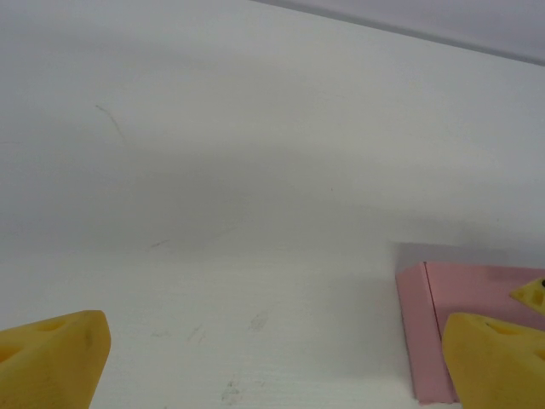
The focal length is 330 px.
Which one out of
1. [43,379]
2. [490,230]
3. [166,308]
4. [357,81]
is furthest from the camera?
[357,81]

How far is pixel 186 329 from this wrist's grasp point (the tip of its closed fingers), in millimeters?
174

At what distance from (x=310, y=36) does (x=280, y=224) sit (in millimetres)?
258

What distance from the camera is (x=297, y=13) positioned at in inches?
16.77

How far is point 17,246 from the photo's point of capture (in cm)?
24.3

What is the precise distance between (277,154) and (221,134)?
57 millimetres

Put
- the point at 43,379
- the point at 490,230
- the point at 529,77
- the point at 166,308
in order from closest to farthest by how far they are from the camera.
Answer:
the point at 43,379
the point at 166,308
the point at 490,230
the point at 529,77

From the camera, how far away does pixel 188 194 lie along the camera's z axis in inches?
11.39

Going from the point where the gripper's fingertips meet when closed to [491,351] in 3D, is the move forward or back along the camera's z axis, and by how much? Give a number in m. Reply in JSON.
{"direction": "back", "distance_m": 0.020}

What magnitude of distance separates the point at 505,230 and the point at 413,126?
14.9cm

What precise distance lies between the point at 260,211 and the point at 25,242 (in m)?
0.182

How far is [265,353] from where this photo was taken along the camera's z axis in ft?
0.822

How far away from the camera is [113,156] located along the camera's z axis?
289 mm

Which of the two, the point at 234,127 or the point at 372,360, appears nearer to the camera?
the point at 372,360

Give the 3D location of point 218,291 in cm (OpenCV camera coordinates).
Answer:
(-4.0, 6.8, 26.2)

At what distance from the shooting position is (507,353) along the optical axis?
6.8 cm

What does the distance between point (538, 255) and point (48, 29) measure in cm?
55.4

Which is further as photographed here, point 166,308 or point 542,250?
point 542,250

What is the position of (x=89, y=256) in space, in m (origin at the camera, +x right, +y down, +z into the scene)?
(-0.136, 0.040, 0.251)

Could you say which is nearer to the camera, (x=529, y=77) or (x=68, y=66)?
(x=68, y=66)

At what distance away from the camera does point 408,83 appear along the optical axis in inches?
16.41

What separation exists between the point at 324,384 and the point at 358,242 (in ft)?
0.402

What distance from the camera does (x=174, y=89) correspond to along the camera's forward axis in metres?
0.333

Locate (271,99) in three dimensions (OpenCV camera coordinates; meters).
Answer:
(0.002, -0.112, 0.356)

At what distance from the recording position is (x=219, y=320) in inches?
9.95

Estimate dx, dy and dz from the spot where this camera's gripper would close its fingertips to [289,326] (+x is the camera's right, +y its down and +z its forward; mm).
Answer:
(14, 62, 169)

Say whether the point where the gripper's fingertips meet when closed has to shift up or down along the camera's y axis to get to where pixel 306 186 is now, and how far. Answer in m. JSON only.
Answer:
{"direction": "up", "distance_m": 0.052}
